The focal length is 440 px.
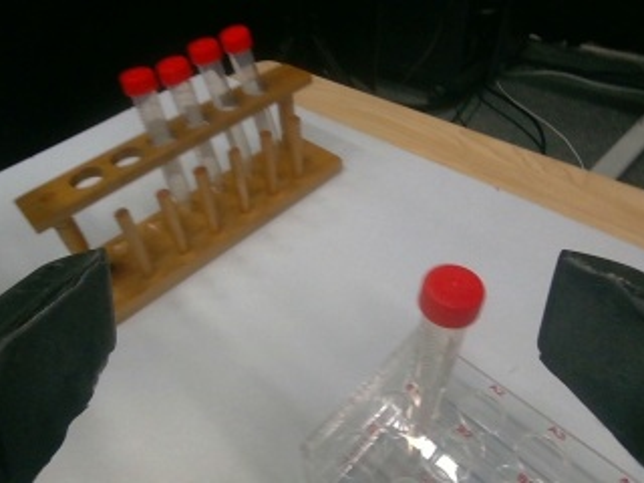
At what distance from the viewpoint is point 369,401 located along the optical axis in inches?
7.17

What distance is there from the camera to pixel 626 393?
7.4 cm

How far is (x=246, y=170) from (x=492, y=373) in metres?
0.24

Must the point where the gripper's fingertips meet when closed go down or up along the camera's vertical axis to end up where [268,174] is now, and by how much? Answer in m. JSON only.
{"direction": "up", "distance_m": 0.062}

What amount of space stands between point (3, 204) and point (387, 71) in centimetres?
133.0

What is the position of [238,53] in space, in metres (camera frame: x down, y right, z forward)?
(-0.138, -0.061, 0.315)

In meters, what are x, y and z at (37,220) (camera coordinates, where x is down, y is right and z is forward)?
(-0.013, -0.172, 0.248)

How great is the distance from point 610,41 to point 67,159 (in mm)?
2078

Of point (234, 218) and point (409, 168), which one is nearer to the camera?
point (234, 218)

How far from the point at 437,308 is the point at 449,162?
0.32 metres

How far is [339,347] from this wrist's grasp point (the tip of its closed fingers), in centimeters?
17.7

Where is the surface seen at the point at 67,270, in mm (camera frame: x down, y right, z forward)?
(5, -44, 72)

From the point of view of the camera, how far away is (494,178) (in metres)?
0.42

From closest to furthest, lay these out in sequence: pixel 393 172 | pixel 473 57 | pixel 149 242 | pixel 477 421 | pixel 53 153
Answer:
pixel 477 421 → pixel 149 242 → pixel 393 172 → pixel 53 153 → pixel 473 57

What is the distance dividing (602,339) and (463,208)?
11.73 inches

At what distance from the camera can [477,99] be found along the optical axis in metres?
1.70

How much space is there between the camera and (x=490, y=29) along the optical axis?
59.62 inches

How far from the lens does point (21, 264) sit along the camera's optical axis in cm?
33.6

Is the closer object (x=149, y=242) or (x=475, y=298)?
(x=475, y=298)

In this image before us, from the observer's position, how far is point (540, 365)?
10.57 inches

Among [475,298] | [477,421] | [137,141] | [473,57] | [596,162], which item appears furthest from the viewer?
[473,57]

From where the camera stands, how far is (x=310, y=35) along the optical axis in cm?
138.6

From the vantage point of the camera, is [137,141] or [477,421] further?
[137,141]

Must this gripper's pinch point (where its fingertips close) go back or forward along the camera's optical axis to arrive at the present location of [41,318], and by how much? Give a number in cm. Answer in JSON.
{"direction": "back", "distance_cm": 5.2}

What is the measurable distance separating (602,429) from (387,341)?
0.12 metres

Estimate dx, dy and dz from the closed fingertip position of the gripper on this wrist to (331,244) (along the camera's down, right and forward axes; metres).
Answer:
(-0.006, 0.008, 0.229)

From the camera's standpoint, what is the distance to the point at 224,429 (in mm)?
244
